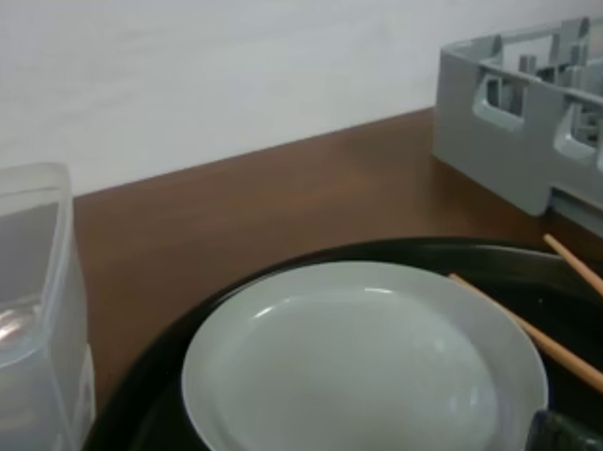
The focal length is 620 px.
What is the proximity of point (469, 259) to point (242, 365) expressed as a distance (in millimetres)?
173

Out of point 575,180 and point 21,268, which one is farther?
point 575,180

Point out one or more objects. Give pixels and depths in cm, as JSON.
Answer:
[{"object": "plate", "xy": [350, 385], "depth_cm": 34.8}]

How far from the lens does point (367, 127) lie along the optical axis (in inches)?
27.87

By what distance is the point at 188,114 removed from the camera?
2.048ft

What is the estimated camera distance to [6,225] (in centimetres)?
38.7

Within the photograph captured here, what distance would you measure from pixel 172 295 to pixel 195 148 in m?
0.239

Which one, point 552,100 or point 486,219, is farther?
point 486,219

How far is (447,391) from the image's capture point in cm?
33.7

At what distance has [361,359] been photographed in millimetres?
366

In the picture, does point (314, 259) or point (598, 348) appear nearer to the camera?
point (598, 348)

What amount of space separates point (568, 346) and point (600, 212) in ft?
0.409

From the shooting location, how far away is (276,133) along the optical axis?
67.8 centimetres

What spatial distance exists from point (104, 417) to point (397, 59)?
53.1 centimetres

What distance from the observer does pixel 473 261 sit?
43.0 centimetres

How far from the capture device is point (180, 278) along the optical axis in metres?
0.464

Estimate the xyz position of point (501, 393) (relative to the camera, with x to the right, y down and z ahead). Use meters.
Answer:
(0.103, 0.087, 0.331)

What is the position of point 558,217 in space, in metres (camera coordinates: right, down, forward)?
(0.196, -0.006, 0.497)
